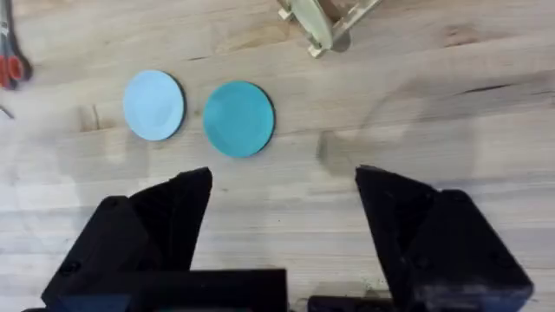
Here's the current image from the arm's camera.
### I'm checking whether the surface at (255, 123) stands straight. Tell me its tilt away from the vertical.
~87 degrees

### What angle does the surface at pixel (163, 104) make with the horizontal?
~2 degrees

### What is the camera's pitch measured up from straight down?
~18 degrees

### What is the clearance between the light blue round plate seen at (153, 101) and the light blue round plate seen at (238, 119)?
~3.6 cm

